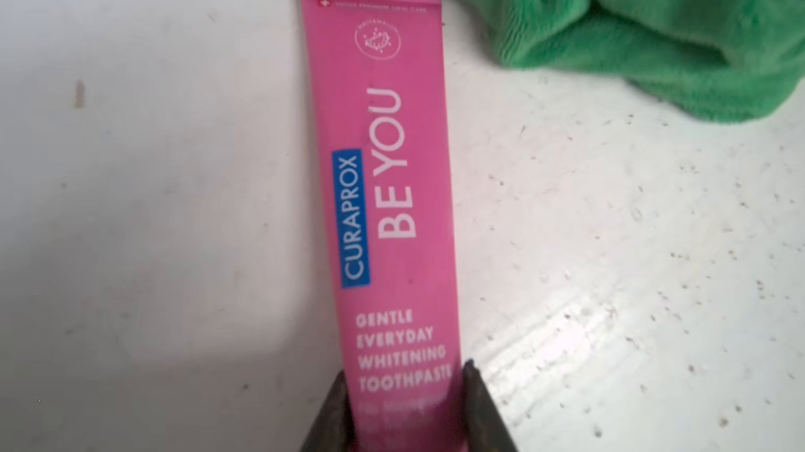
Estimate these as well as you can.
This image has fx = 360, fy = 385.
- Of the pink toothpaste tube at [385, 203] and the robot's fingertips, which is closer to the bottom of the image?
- the robot's fingertips
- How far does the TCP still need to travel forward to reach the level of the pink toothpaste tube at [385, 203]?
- 0.016 m
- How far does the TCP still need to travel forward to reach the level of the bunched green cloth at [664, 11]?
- 0.037 m
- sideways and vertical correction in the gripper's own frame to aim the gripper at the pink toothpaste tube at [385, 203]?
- left: 0.004 m and up: 0.044 m
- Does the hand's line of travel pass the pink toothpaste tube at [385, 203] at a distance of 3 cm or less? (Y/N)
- N
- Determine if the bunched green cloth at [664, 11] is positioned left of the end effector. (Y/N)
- N
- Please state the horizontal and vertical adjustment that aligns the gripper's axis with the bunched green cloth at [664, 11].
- right: 0.067 m and up: 0.084 m
